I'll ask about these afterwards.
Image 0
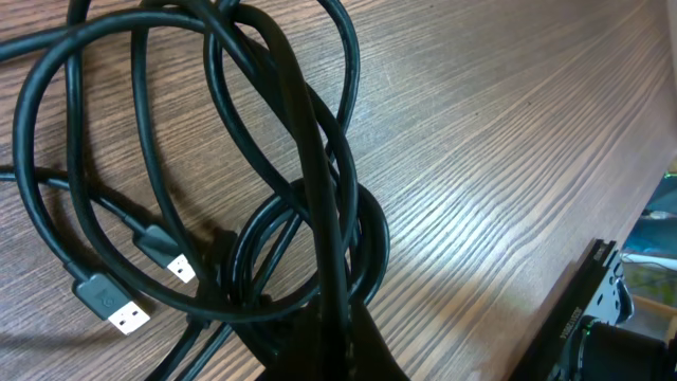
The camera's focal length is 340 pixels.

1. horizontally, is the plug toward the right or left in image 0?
Left.
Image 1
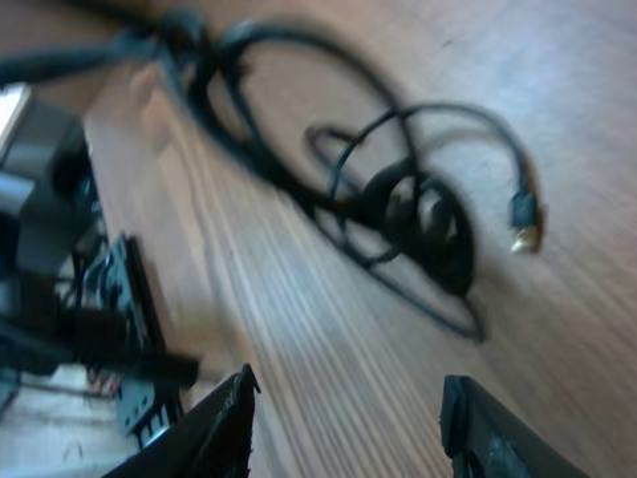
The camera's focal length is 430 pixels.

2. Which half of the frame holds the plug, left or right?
Right.
